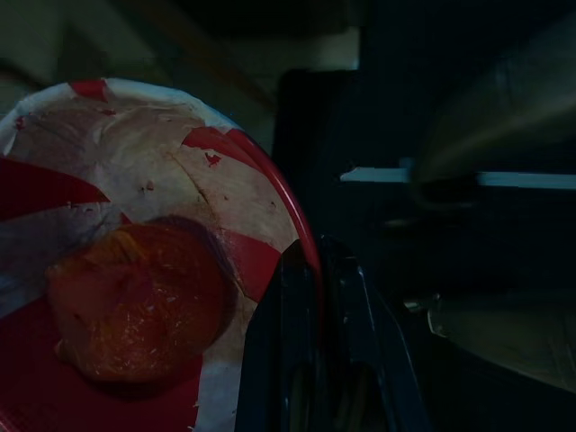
Q: Does pixel x=87, y=160 fall at a range of less than 0.08 m from the camera? True or false?
A: False.
Q: Does pixel x=211, y=341 fall at a range of less than 0.2 m from the camera? True or false?
A: True.
Q: Does pixel x=317, y=32 fall at a range of less than 2.3 m from the camera? True or false?
A: True.
Q: Does pixel x=270, y=236 fall at a range of less than 0.1 m from the camera? True or false?
A: False.
Q: Does pixel x=16, y=262 fall at a range of less than 0.09 m from the camera? True or false?
A: False.
Q: Does pixel x=48, y=105 fall at a range of less than 0.07 m from the camera? True or false?
A: False.
Q: Guess how far pixel x=74, y=307 is from the lens.
A: 0.131 m.
